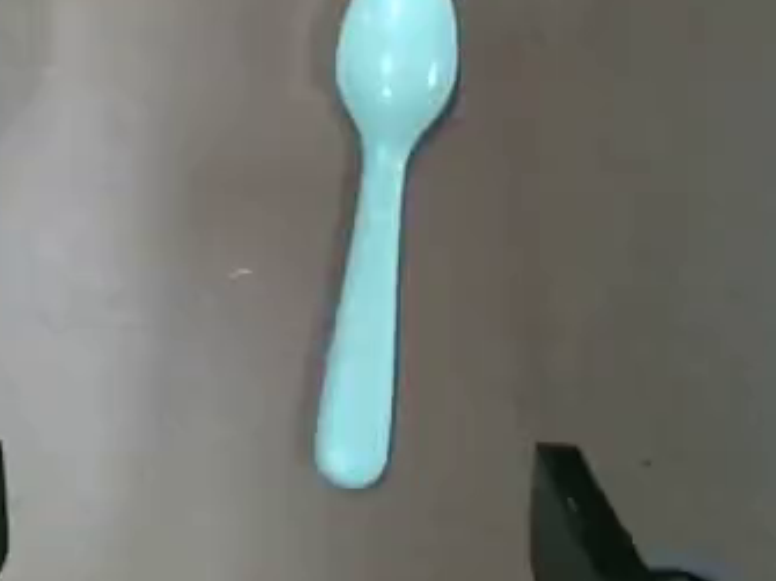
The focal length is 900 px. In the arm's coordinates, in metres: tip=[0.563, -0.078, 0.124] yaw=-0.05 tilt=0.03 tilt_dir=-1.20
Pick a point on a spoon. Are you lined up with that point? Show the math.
Spoon: pixel (397, 40)
Going straight down, the gripper lands at: (297, 267)
Error right in the image: about 0.030 m
Error up in the image: about 0.071 m
Image right, in the arm's axes = (cos(yaw), sin(yaw)) = (cos(-0.05), sin(-0.05)) = (0.999, -0.050)
Image up, in the arm's axes = (-sin(yaw), cos(yaw)) = (0.050, 0.999)
Move = error right * image right + error up * image up = 0.030 * (0.999, -0.050) + 0.071 * (0.050, 0.999) = (0.034, 0.069) m
Target = tip + move = (0.563, -0.078) + (0.034, 0.069) = (0.597, -0.009) m
Length of the move = sqrt(0.034^2 + 0.069^2) = 0.077 m
Lined up (within 0.02 m)? 0.077 >= 0.02, so no
